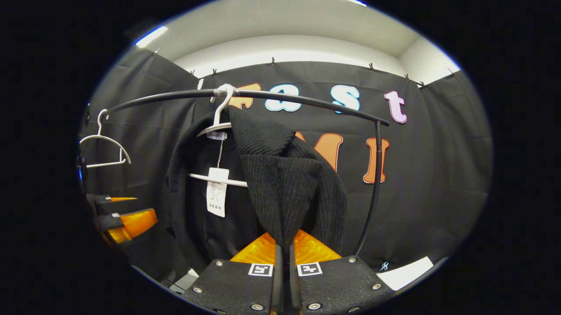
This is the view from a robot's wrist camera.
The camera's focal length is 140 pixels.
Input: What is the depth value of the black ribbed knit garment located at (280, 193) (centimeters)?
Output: 12.8
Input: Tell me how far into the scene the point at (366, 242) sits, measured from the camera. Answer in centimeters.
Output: 72.7
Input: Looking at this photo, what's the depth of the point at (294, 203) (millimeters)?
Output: 122
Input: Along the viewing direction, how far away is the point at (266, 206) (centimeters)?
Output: 12.3
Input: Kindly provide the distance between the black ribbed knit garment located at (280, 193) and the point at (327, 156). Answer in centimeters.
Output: 75.5
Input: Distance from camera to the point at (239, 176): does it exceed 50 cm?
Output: Nope
